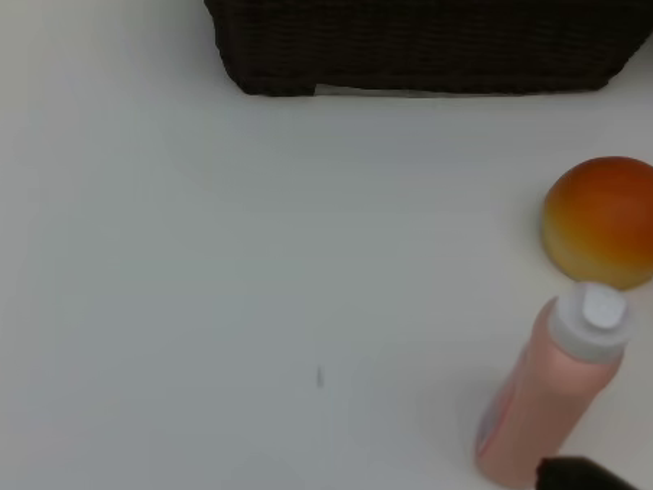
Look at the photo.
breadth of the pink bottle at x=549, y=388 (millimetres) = 31
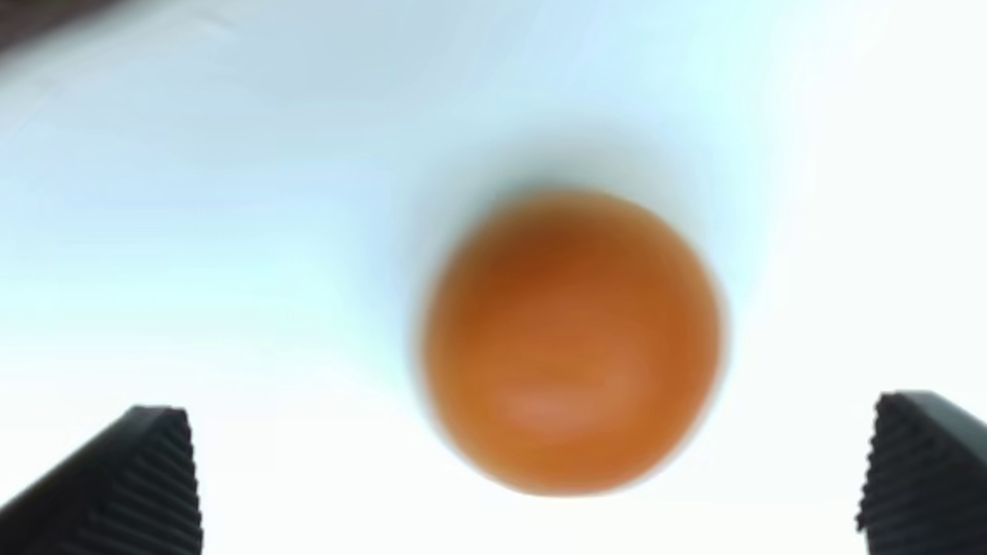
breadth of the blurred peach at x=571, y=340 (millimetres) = 65
